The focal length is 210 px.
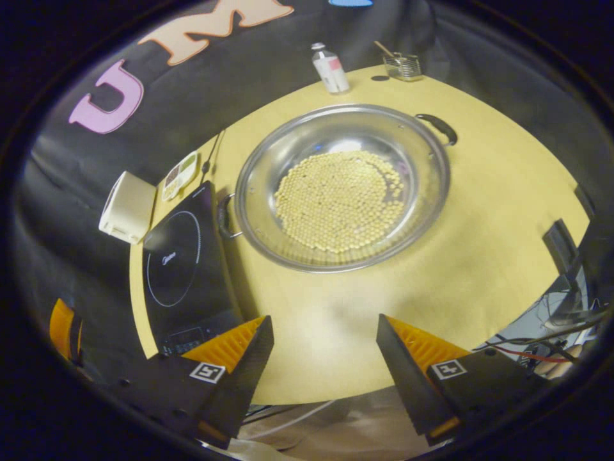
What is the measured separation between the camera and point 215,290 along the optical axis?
26.3 cm

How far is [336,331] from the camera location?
0.23 meters

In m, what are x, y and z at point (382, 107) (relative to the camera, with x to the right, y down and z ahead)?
(0.105, -0.206, 0.236)

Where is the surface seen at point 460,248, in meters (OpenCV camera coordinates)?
(0.189, 0.025, 0.202)

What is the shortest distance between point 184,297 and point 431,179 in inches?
16.36

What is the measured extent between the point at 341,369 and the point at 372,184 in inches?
11.55

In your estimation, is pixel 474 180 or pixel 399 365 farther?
pixel 474 180

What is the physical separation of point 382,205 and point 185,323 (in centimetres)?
36.9

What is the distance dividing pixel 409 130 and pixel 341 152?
0.13m

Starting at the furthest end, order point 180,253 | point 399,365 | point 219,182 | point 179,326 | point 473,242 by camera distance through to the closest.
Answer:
1. point 219,182
2. point 180,253
3. point 179,326
4. point 473,242
5. point 399,365

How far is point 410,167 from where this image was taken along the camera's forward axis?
0.814 feet

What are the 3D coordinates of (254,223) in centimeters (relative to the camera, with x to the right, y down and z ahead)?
(-7.0, -1.0, 26.6)

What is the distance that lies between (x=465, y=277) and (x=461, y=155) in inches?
8.67

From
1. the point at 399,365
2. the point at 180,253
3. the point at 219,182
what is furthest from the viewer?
the point at 219,182

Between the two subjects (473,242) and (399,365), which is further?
(473,242)

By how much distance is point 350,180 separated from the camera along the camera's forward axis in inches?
11.64

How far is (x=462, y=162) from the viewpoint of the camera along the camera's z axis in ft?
0.78

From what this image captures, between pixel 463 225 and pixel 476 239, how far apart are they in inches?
1.13

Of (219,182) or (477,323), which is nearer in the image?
(477,323)

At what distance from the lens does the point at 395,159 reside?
26.8cm

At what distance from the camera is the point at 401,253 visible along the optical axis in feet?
0.76

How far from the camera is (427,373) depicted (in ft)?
0.20

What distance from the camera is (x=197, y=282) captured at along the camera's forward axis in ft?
0.92
